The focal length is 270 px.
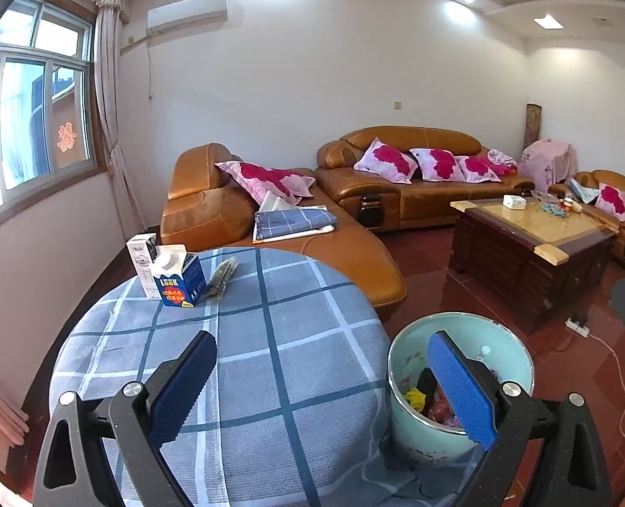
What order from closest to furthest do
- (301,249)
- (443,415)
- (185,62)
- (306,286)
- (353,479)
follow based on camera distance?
(353,479) → (443,415) → (306,286) → (301,249) → (185,62)

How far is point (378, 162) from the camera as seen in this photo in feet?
7.025

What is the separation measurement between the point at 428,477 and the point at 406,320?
100.0 centimetres

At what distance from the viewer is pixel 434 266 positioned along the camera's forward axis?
1.648m

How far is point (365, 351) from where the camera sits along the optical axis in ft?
1.070

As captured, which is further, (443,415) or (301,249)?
(301,249)

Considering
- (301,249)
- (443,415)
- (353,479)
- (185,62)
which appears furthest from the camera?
(185,62)

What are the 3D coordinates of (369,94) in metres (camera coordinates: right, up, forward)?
(0.590, 1.696, 2.452)

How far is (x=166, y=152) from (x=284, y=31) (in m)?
1.688

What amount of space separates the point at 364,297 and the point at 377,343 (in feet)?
0.359

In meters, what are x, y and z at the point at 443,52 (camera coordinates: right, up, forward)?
(1.588, 2.514, 2.335)

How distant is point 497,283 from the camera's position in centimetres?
119.3

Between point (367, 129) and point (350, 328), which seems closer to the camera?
point (350, 328)

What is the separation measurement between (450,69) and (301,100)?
197.5 centimetres

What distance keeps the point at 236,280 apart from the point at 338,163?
6.680ft

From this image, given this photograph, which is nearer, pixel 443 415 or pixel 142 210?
pixel 443 415

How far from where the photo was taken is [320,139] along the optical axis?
2563 millimetres

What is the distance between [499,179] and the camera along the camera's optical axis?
2.191m

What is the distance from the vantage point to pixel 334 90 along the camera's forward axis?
237.7 centimetres

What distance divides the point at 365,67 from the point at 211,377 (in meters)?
3.007

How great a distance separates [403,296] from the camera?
3.097ft

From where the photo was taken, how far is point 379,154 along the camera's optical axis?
2.191 meters

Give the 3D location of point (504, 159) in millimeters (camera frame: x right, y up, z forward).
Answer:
(2068, 1042, 2247)
